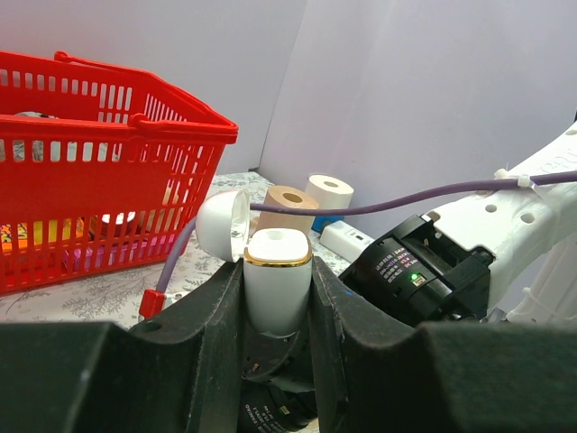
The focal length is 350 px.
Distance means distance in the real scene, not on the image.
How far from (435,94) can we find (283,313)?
786 mm

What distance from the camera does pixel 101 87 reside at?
2.039ft

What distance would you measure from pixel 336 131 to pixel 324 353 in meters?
0.890

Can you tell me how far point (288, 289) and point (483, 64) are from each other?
779 millimetres

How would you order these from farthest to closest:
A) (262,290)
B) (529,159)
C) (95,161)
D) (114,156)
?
(114,156) → (95,161) → (529,159) → (262,290)

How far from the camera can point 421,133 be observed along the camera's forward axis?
792mm

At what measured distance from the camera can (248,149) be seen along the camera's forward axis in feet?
3.453

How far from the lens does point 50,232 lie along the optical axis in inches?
16.59

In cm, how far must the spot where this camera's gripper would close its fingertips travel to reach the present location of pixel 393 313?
11.0

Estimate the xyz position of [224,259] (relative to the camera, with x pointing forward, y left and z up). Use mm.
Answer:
(113, 18, -13)

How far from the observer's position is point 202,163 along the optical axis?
0.497 m

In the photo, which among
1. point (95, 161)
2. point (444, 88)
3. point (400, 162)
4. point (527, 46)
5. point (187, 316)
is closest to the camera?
point (187, 316)

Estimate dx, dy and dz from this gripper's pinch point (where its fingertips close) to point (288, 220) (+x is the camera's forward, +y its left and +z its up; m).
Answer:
(0.510, -0.015, 0.017)

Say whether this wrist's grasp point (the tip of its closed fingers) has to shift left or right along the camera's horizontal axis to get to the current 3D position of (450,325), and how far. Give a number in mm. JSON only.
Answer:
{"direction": "right", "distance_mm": 18}

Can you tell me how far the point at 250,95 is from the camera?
0.947 meters

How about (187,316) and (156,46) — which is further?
(156,46)

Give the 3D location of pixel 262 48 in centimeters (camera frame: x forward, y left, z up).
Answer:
(89.5, 4.7, 43.6)

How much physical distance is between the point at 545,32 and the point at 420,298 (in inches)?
26.95

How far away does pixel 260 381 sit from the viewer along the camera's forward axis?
18.5cm

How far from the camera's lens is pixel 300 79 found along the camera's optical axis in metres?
0.967

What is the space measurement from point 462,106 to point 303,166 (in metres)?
0.432

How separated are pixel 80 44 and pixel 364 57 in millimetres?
603

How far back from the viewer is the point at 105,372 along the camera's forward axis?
38mm

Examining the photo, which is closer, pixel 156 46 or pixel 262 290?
pixel 262 290

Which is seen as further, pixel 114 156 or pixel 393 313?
pixel 114 156

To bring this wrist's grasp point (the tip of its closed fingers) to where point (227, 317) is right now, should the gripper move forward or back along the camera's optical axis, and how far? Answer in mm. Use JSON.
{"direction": "back", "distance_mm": 57}

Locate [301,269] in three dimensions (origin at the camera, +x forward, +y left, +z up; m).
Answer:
(0.109, -0.006, -0.015)
